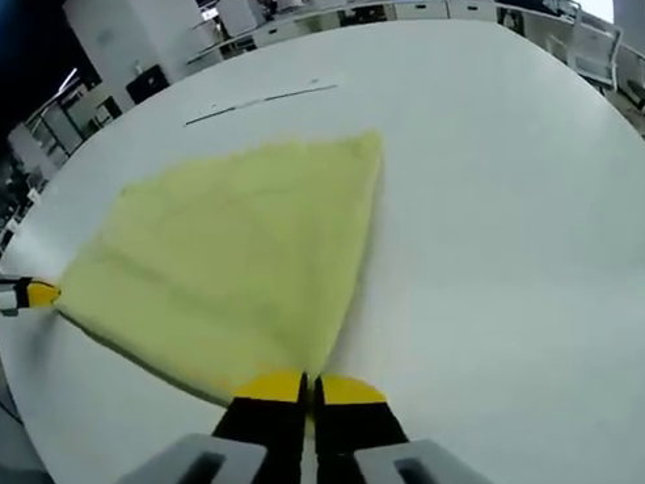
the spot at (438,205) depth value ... 17.3 cm
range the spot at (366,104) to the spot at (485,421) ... 31.4 cm
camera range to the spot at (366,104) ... 29.0 cm
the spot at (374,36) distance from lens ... 54.8 cm
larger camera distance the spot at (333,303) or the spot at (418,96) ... the spot at (418,96)
